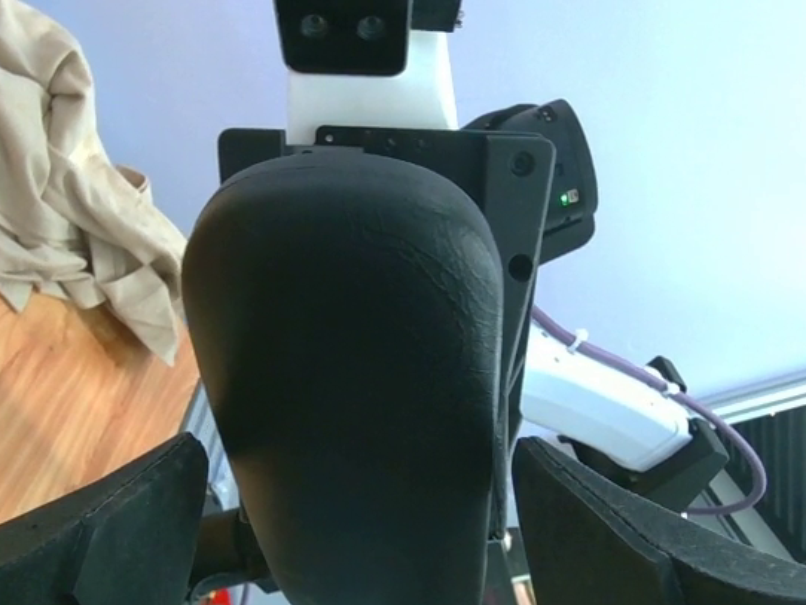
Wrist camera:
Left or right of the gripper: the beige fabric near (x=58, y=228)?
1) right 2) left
2
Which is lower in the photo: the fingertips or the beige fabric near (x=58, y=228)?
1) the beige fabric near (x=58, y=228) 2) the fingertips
2
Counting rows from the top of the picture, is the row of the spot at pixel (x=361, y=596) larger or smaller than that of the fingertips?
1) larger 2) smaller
1
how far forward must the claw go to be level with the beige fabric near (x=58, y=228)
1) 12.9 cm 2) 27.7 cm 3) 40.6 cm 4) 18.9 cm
2
